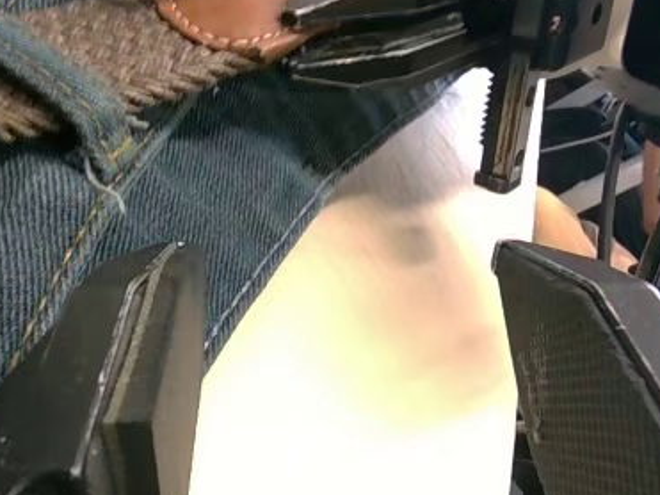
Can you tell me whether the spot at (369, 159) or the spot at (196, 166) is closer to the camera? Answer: the spot at (196, 166)
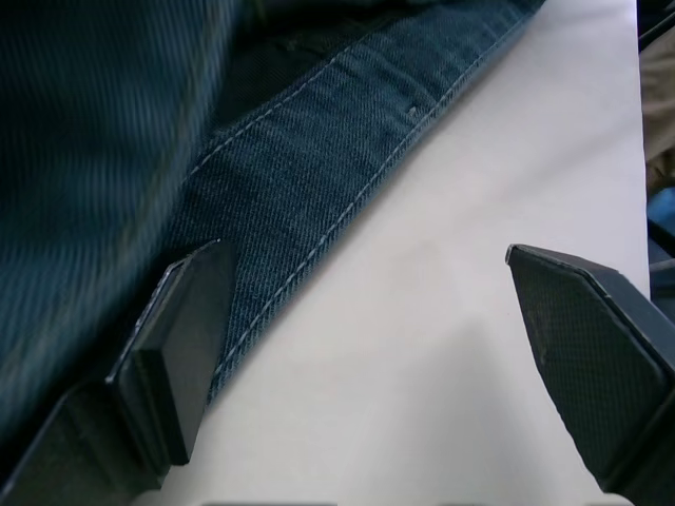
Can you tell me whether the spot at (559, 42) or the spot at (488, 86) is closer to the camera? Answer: the spot at (488, 86)
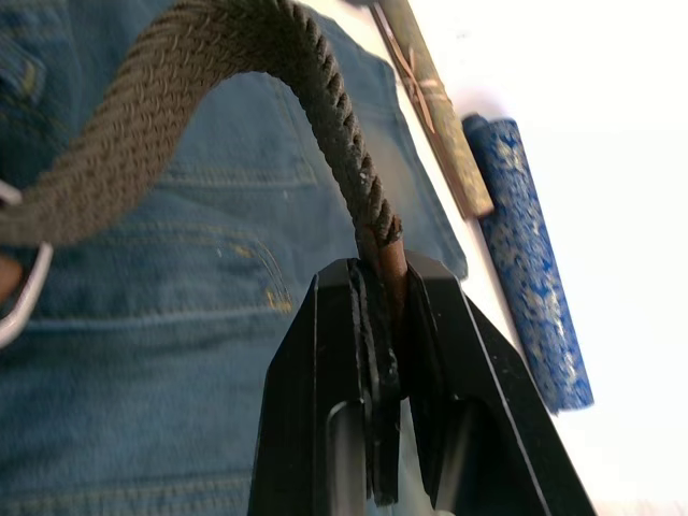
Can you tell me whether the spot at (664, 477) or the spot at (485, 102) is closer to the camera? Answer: the spot at (664, 477)
